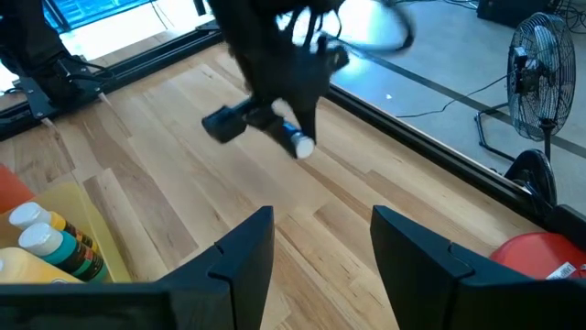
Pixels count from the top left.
Input: Suppose the robot wants the white cap at pixel (41, 238) to leave its view as fast as possible. Should it rotate the camera right or left?
Output: right
Input: If the gripper moves left in the camera's view, relative to the larger yellow bottle at pixel (25, 269) is it heading toward it or away from it?
Output: toward it
